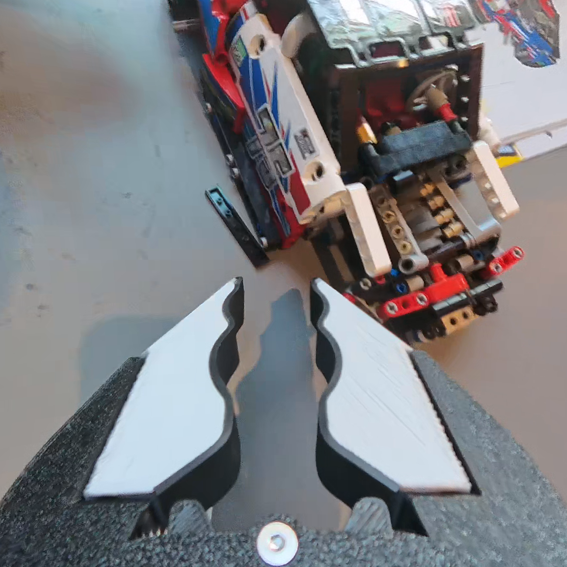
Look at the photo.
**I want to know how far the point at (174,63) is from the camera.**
8.2 inches

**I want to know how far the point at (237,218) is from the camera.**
7.2 inches

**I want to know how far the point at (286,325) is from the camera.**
6.8 inches

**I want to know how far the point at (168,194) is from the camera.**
7.1 inches

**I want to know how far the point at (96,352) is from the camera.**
5.8 inches

